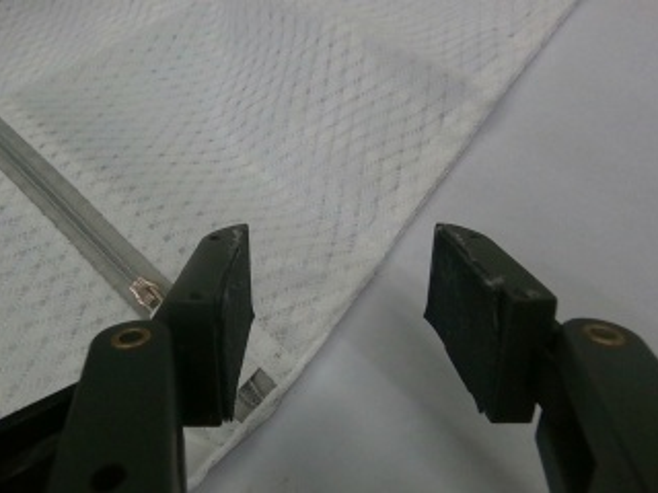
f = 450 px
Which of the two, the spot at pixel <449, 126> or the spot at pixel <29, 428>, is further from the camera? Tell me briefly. That's the spot at pixel <449, 126>.
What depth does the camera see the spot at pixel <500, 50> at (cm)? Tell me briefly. 16.9 centimeters, roughly.
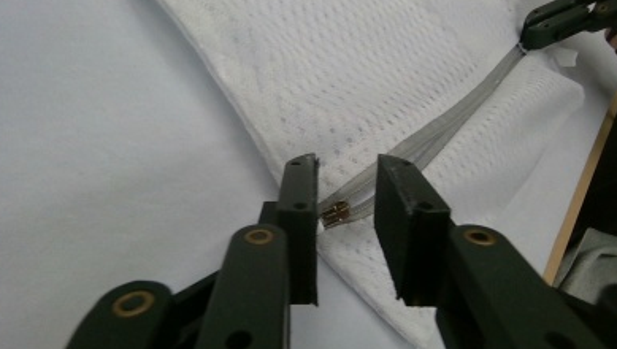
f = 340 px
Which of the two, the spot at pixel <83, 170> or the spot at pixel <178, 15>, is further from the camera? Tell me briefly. That's the spot at pixel <178, 15>.
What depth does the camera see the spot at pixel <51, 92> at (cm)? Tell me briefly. 10.9 centimeters, roughly.
